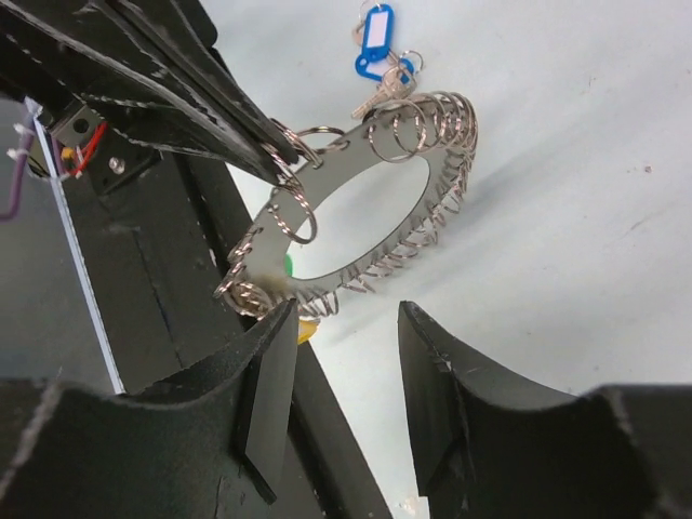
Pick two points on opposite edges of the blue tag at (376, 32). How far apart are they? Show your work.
Real size: about 2.2 cm
Opposite edges: (364, 31), (391, 34)
Size in the image = sqrt((391 - 364)^2 + (34 - 31)^2) = 27 px
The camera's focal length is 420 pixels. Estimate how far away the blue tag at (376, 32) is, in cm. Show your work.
Depth = focal length * real size / size in the image = 420 * 2.2 / 27 = 34.2 cm
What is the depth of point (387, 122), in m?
0.151
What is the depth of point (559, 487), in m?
0.043
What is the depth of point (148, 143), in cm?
16.7
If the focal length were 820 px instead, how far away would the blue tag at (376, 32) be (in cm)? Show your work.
Depth = focal length * real size / size in the image = 820 * 2.2 / 27 = 66.8 cm
